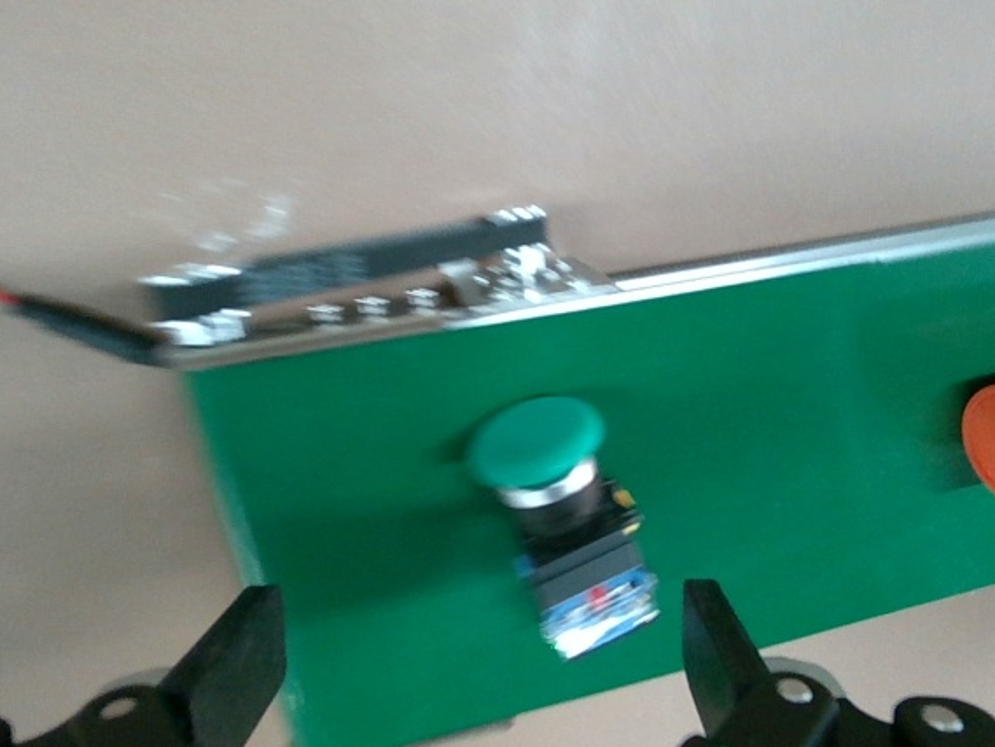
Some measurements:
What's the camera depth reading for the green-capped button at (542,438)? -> about 211 millimeters
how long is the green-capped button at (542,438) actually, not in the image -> about 44 millimeters
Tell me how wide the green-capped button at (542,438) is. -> about 27 millimeters
